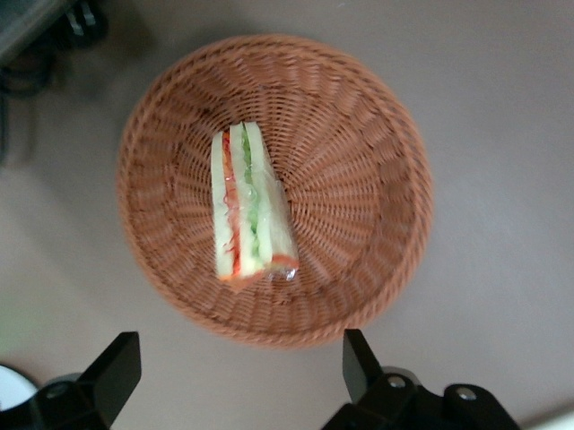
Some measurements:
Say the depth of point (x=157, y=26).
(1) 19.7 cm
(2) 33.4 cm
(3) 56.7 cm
2
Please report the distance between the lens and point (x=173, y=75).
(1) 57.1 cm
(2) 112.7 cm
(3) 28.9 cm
3
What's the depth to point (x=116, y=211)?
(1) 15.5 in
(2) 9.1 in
1
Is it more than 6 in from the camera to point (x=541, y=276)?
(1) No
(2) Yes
2
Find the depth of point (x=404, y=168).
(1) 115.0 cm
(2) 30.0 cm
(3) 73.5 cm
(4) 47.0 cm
2
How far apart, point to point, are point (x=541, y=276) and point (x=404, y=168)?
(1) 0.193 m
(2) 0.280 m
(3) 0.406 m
1
